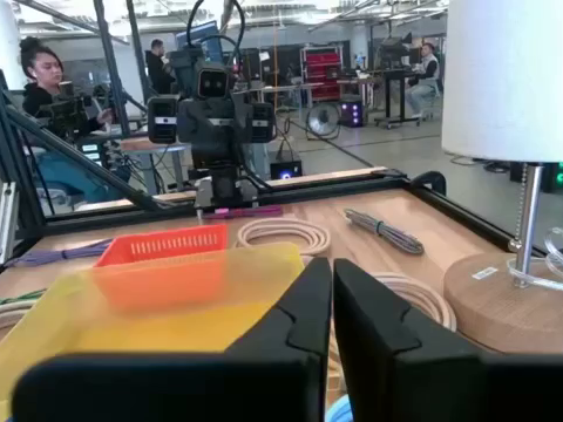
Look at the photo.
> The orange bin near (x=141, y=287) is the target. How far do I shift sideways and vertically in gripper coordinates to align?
left by 7 inches, then down by 7 inches
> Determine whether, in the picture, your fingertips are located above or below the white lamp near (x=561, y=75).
below
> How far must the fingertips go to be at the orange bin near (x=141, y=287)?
approx 15 inches
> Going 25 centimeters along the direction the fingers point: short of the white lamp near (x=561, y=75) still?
no
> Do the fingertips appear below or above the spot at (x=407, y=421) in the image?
above
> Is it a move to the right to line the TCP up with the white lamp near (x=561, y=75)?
yes
